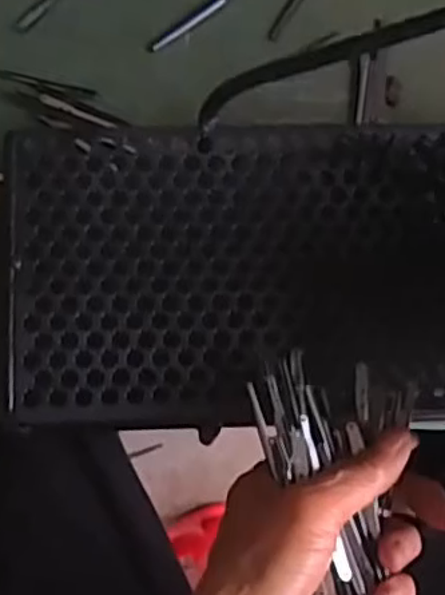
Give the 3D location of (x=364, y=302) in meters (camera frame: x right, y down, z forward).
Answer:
(0.067, 0.003, 0.367)

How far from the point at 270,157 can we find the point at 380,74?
128 mm

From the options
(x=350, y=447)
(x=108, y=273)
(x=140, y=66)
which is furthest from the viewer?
(x=140, y=66)

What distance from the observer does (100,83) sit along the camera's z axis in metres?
0.450

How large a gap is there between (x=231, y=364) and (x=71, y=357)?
74 mm

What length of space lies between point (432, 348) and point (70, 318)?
171 mm

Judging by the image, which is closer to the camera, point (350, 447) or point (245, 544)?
point (245, 544)

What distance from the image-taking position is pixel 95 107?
1.458 ft

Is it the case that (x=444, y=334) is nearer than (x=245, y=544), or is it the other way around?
(x=245, y=544)

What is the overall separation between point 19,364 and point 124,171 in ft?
0.353

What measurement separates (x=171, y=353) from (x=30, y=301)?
0.070 m

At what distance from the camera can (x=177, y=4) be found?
1.534ft

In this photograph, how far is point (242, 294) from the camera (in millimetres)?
362

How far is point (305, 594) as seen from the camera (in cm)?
27.0

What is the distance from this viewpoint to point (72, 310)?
1.158 ft

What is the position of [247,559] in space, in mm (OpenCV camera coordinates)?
(9, 95, 270)

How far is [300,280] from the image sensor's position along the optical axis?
365 mm

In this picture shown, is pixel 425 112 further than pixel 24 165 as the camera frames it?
Yes

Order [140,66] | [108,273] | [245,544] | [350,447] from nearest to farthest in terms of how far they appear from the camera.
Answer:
[245,544] < [350,447] < [108,273] < [140,66]

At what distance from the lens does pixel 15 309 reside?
0.348 metres

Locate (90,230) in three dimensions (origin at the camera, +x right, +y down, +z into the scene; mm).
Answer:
(-63, -31, 367)

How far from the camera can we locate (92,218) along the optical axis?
1.210 ft

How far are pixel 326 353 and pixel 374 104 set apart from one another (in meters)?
0.175
